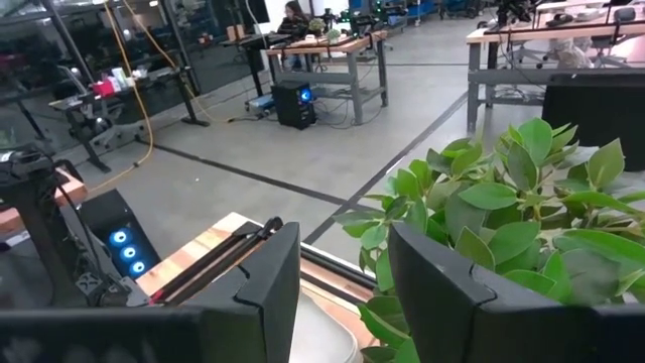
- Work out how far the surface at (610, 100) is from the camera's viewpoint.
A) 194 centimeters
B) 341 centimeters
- A)
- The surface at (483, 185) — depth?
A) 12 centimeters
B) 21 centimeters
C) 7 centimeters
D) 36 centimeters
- B)
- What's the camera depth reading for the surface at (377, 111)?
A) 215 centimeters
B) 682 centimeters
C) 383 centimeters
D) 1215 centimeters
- C)
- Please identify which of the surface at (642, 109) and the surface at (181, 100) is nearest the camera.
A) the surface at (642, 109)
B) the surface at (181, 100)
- A)
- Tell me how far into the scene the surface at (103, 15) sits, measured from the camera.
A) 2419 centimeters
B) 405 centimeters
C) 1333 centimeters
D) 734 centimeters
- B)
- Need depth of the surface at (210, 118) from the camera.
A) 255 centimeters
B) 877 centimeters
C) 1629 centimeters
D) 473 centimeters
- D)
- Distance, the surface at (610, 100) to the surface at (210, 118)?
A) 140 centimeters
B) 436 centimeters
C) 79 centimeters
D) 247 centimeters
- B)
